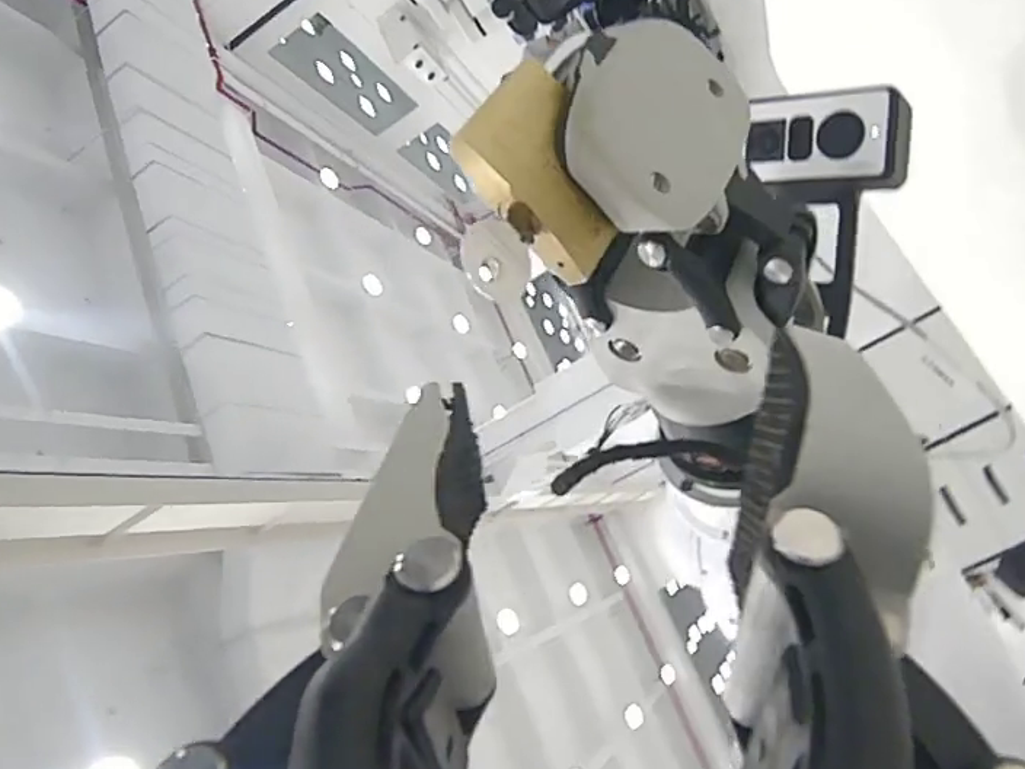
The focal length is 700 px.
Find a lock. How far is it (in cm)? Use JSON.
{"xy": [521, 163], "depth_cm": 16.0}
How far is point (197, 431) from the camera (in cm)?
348.0
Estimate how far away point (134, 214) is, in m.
3.759
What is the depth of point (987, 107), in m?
0.369
